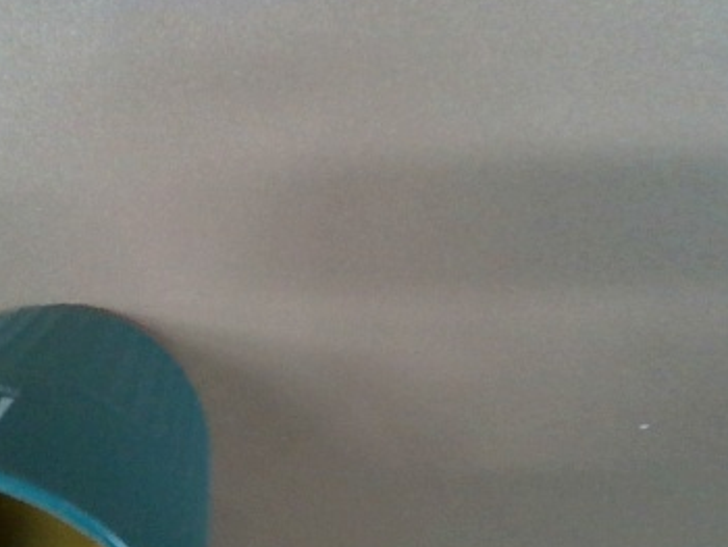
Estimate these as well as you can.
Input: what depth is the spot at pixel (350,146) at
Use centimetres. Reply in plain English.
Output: The distance from the camera to the spot at pixel (350,146) is 19.1 centimetres.
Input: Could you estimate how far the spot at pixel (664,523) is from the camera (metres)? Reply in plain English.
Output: Seen from the camera, the spot at pixel (664,523) lies at a depth of 0.222 metres.
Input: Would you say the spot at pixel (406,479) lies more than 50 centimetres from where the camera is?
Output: no
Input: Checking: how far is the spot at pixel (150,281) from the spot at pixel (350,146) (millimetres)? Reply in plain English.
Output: The segment joining the spot at pixel (150,281) and the spot at pixel (350,146) has a length of 58 millimetres.
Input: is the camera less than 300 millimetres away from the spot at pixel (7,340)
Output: yes
